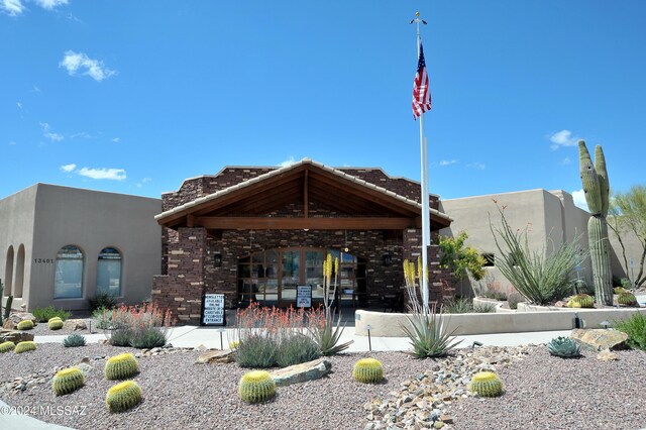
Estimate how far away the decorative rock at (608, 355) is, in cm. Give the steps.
Endpoints: (596, 357), (617, 355)
Actual span ≈ 32.5 cm
Apparent span = sqrt((617 - 596)^2 + (357 - 355)^2) = 21 px
Focal length ≈ 440 px
Distance = focal length * actual span / apparent span = 440 * 32.5 / 21 = 681.0 cm
